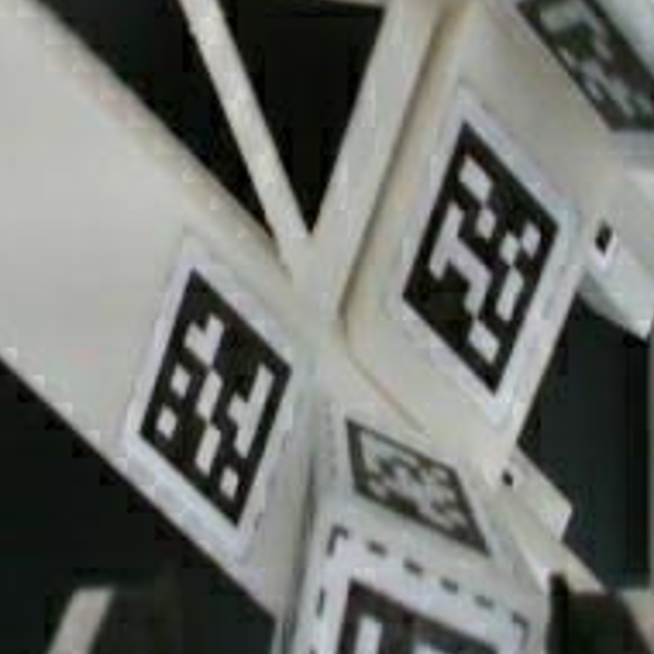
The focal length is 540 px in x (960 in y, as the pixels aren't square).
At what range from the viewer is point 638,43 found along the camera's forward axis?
0.072m

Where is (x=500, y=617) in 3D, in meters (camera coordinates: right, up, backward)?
(0.024, -0.022, -0.074)

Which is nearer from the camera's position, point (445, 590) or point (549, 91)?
point (445, 590)

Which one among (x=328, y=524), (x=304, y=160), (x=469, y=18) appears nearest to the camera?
(x=328, y=524)

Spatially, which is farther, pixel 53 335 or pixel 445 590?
pixel 53 335

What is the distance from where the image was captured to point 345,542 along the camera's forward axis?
72mm

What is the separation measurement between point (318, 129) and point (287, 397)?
90 mm

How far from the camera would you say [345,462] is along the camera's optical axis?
83 millimetres

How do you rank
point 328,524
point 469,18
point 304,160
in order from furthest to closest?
1. point 304,160
2. point 469,18
3. point 328,524

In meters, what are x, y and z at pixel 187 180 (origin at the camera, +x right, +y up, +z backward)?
(-0.026, 0.015, -0.101)

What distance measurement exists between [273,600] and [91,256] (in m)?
0.051

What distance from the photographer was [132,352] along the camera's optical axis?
102 mm

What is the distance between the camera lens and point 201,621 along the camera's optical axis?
0.666 feet

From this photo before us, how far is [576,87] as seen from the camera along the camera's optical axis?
94 mm

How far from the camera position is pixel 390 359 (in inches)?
4.06

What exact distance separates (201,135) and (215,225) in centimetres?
8.8

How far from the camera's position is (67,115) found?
0.319 feet

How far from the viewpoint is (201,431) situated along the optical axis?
0.341ft

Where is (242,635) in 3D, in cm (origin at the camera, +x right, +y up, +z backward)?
(-3.2, -6.6, -20.6)

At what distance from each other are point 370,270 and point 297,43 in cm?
8.9

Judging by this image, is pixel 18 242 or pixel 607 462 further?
pixel 607 462

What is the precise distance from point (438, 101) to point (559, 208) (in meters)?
0.025
